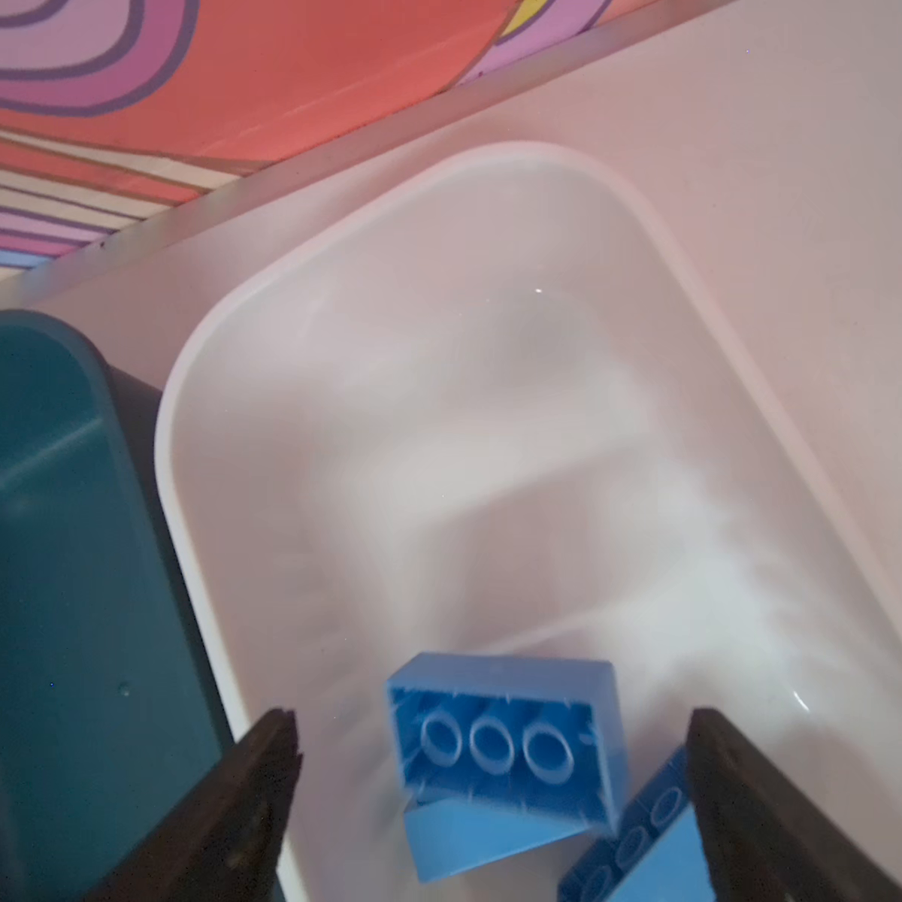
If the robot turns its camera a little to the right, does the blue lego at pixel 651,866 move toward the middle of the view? Yes.
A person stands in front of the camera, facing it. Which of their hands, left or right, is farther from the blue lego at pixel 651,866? Right.
